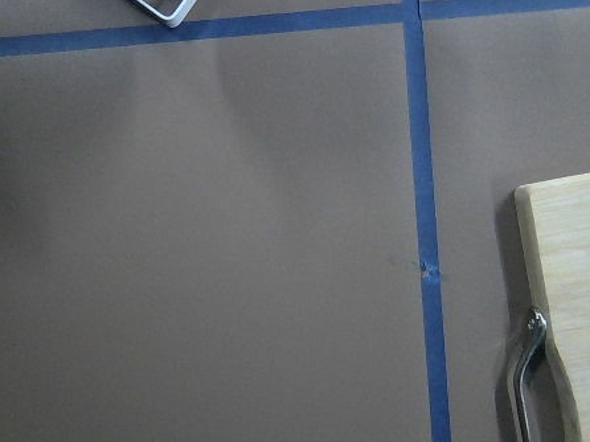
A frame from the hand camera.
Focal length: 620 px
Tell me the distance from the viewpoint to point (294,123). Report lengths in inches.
It's roughly 12.2 in from the lens.
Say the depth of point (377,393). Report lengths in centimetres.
Close to 31.2 cm.
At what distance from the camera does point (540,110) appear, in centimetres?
Roughly 31.5 cm.
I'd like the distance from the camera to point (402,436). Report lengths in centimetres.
Its depth is about 31.3 cm.
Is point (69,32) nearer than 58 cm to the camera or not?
Yes.
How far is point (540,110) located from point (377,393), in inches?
My estimate is 6.4 in.
